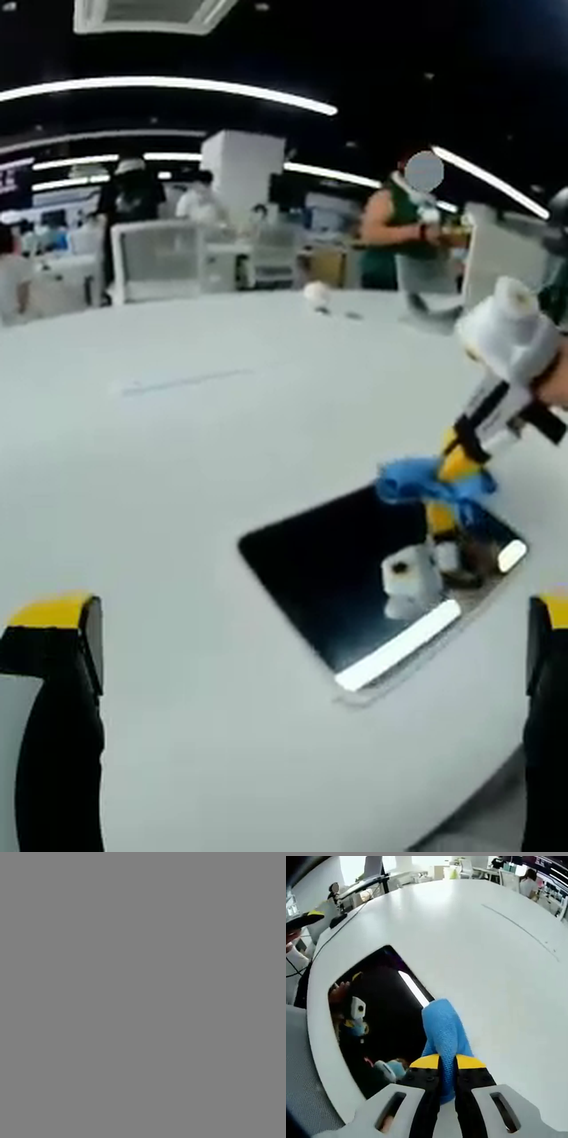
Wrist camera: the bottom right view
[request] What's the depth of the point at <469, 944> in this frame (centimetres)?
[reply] About 20 centimetres.
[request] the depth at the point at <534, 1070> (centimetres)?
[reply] Somewhere near 10 centimetres.
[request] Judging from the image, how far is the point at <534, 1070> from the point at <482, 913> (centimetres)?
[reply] Approximately 37 centimetres.
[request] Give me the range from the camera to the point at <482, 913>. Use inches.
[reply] It's about 10 inches away.
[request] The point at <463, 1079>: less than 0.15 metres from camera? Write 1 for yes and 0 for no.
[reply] 1
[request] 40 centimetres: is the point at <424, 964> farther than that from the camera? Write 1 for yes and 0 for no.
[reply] 0
